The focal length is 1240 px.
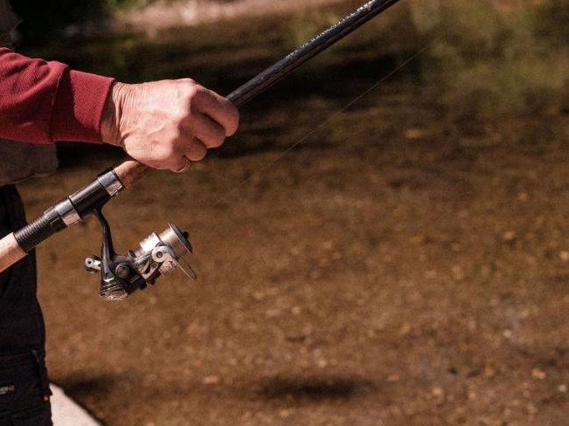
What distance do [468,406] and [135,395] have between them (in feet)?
3.54

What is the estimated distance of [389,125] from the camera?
700 centimetres

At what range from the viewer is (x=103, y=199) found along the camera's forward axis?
1793mm

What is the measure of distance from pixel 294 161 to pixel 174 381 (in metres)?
2.57

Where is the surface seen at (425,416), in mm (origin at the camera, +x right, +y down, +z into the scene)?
(419, 608, 3690)

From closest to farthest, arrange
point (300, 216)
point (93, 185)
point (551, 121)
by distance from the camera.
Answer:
point (93, 185)
point (300, 216)
point (551, 121)

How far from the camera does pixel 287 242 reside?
5259 mm

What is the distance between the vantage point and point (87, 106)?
160 centimetres

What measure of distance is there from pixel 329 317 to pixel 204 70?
468 centimetres

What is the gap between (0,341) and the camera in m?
1.82

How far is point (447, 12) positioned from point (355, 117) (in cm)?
91

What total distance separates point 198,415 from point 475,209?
2.05 meters

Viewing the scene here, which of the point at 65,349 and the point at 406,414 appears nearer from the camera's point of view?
the point at 406,414

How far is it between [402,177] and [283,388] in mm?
2245

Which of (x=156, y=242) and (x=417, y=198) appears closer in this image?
(x=156, y=242)

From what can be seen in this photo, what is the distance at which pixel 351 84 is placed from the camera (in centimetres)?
759

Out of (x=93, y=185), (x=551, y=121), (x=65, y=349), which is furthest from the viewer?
(x=551, y=121)

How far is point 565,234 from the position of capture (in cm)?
504

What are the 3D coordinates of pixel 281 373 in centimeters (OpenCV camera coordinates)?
(-1, 53, 408)

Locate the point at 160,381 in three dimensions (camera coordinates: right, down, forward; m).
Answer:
(-0.41, 0.56, 4.10)

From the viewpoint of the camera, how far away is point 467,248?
4984 millimetres

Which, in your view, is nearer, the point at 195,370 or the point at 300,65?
the point at 300,65

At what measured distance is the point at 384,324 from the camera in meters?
4.36
